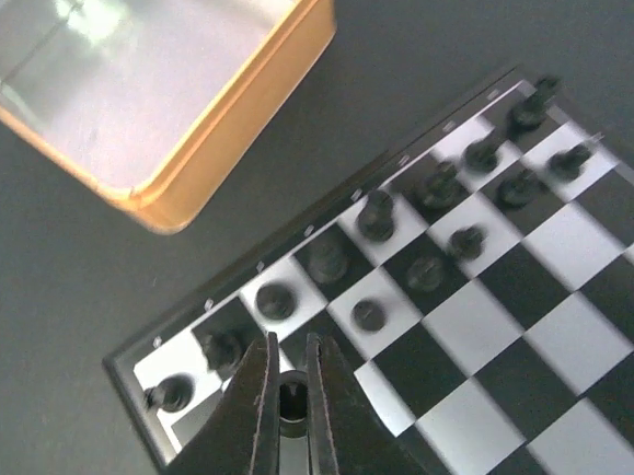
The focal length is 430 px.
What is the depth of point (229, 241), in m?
0.243
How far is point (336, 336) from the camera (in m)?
0.202
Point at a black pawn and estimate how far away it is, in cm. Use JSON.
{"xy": [375, 220], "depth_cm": 20.2}
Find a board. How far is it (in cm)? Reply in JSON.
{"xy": [498, 370], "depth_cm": 18.8}
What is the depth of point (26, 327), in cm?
24.3
